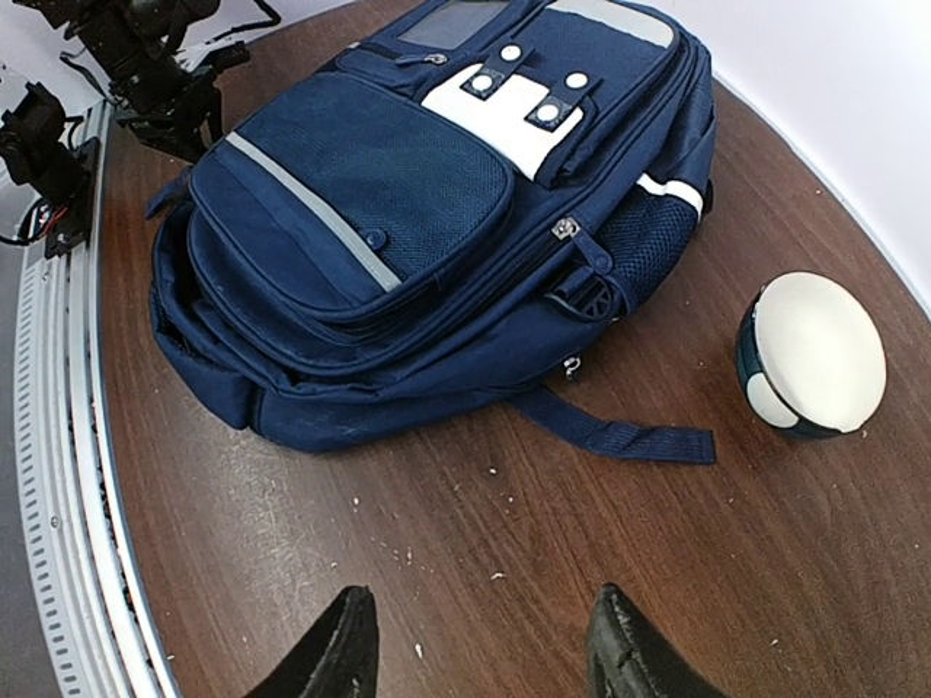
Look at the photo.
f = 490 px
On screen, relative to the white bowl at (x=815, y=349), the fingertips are lower.
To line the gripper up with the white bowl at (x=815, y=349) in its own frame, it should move 226 mm to the right and 26 mm down.
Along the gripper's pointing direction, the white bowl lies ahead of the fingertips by 189 mm.
